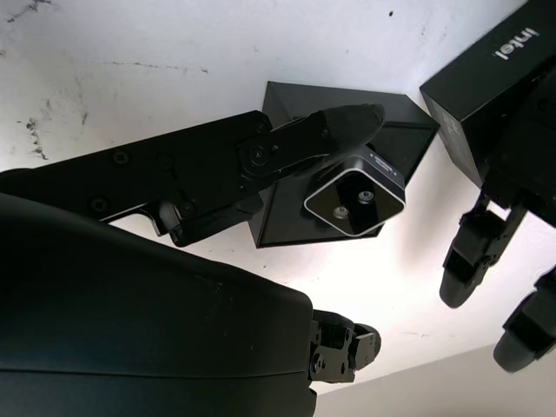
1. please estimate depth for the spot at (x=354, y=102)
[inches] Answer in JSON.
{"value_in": 6.9}
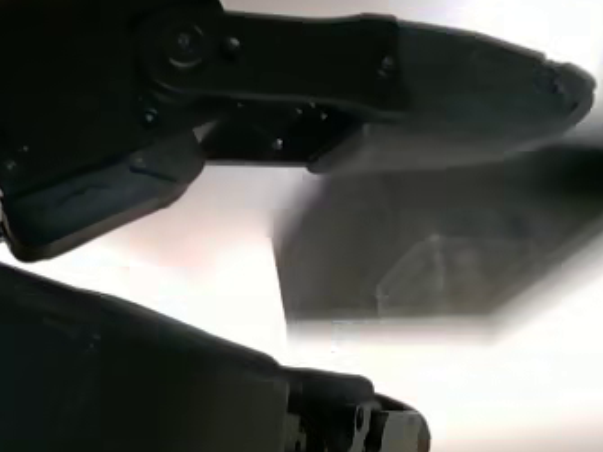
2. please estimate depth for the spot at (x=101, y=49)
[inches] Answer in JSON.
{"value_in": 3.2}
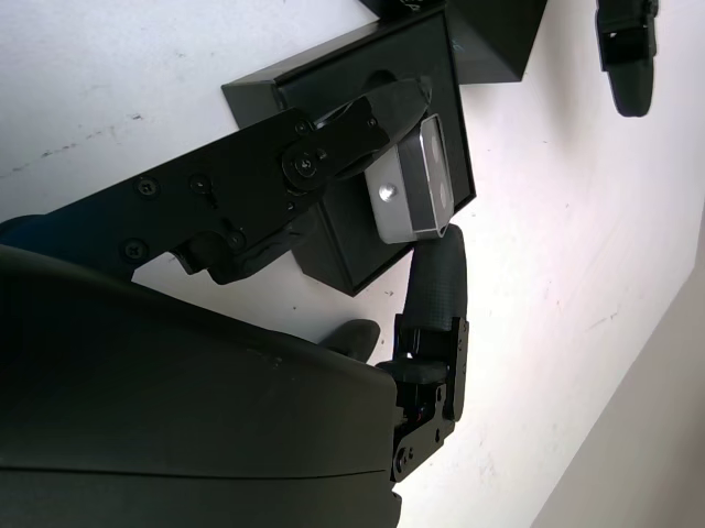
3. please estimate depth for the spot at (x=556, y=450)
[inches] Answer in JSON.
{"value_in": 21.3}
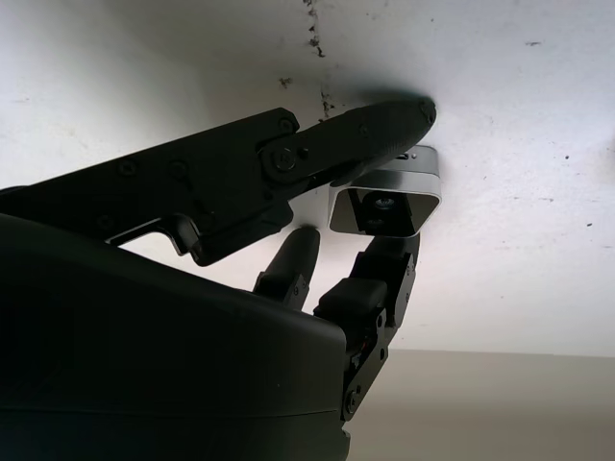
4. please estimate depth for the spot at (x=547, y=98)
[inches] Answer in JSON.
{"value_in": 5.1}
